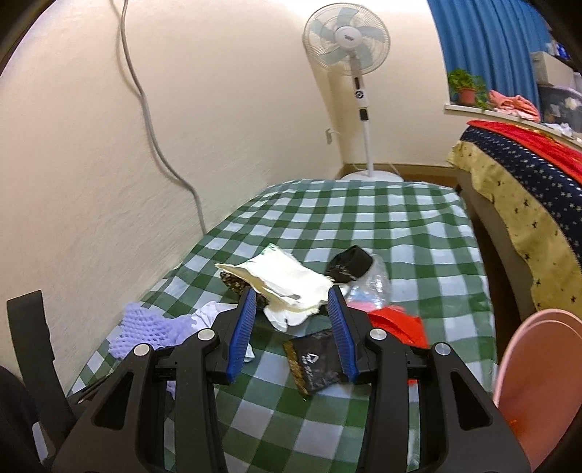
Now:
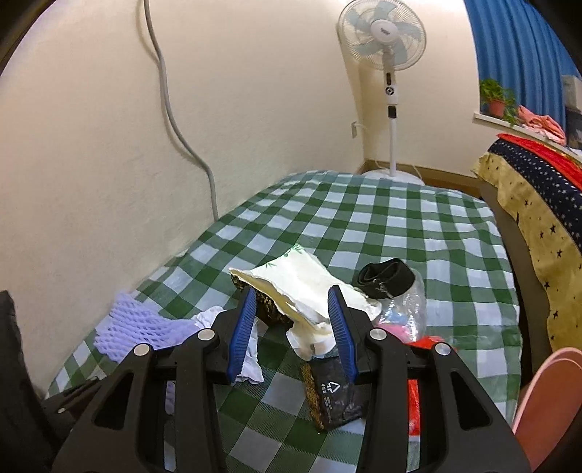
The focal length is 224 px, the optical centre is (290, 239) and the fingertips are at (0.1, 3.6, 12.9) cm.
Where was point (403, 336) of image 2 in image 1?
[369, 310]
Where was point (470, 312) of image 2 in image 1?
[434, 286]
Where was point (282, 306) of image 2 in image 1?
[258, 289]
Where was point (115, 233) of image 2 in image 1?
[118, 252]
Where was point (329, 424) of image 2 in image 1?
[311, 389]
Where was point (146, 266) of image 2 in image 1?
[147, 279]
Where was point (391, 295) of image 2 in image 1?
[354, 277]
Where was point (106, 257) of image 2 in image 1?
[112, 273]
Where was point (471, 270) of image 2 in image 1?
[435, 250]
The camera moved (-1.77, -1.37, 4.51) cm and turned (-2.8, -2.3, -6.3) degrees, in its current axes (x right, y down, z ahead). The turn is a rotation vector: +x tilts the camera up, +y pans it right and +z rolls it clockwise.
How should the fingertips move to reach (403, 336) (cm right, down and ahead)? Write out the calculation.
Match in image 1: (369, 310)
Lens distortion: too large to triangulate
Depth by eye ~ 15.4 cm
Right of the camera ~ 9.3 cm
Down from the camera ~ 7.9 cm
From the fingertips = (right, down, depth) - fingertips = (9.3, 7.9, 15.4) - (0.1, 3.6, 12.9) = (9.2, 4.3, 2.5) cm
Would the fingertips close on that exact spot? no
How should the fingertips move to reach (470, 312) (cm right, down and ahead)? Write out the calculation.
Match in image 1: (434, 286)
Lens distortion: too large to triangulate
Depth by eye ~ 16.5 cm
Right of the camera ~ 18.4 cm
Down from the camera ~ 7.5 cm
From the fingertips = (right, down, depth) - fingertips = (18.4, 7.5, 16.5) - (0.1, 3.6, 12.9) = (18.3, 3.9, 3.6) cm
Would the fingertips close on that exact spot? no
